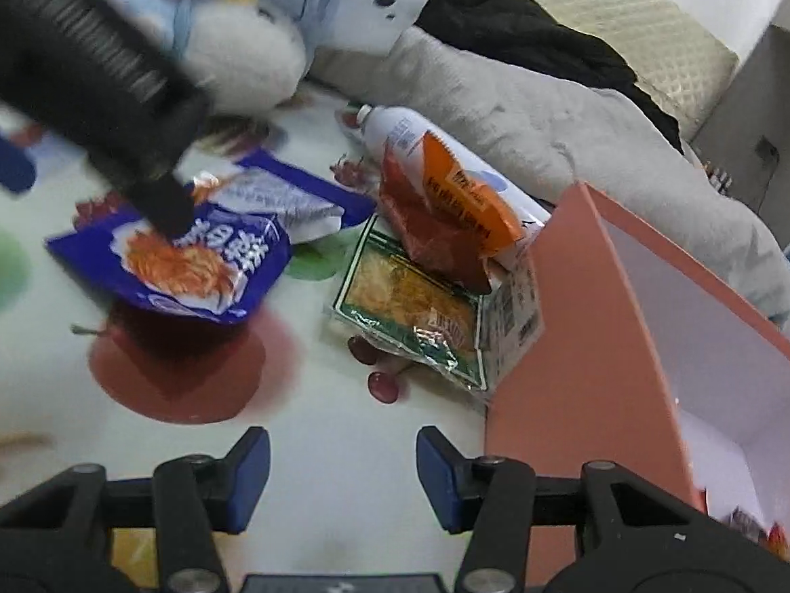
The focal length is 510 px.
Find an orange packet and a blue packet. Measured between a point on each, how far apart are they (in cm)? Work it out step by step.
Orange packet: pixel (449, 190), depth ~ 34.4 cm
Blue packet: pixel (216, 275), depth ~ 25.5 cm
Difference in the image plane ~ 15.7 cm
Depth difference = 34.4 - 25.5 = 8.9 cm
Total distance = sqrt(difference in the image plane**2 + depth difference**2) = sqrt(15.7**2 + 8.9**2) = 18.0 cm
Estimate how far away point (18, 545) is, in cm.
5.5
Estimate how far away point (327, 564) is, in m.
0.187
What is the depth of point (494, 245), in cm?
33.9
